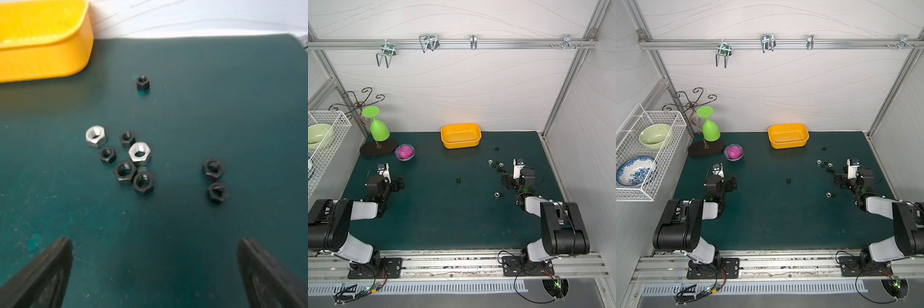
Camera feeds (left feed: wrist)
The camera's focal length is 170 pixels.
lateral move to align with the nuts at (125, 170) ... 3 cm to the left
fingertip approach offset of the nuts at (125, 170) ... 11 cm
